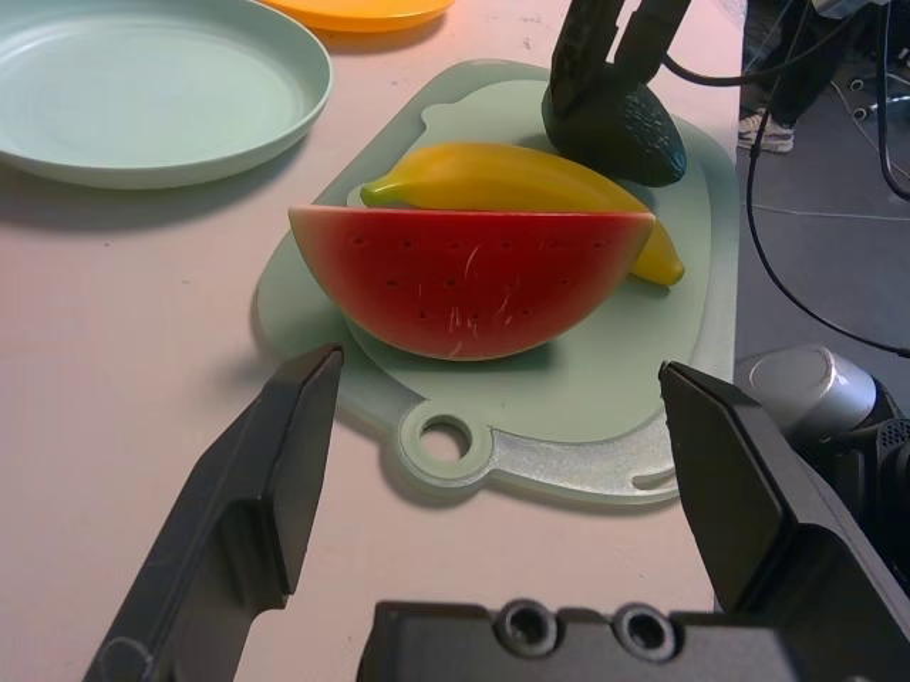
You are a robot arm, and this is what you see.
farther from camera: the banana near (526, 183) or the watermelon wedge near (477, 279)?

The banana is further.

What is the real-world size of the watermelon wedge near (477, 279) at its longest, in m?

Around 0.113 m long.

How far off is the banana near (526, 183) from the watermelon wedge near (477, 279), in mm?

It comes to 106 mm.

